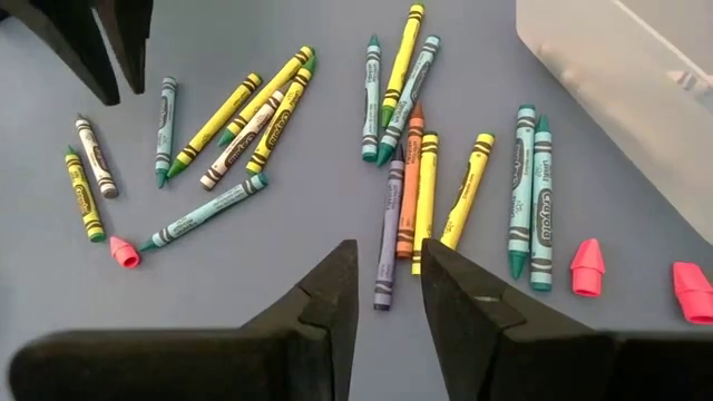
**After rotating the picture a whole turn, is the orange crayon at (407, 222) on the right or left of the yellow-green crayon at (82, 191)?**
right

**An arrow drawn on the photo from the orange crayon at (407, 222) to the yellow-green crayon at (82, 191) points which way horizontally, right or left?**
left

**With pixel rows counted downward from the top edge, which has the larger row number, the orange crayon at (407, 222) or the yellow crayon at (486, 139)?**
the orange crayon

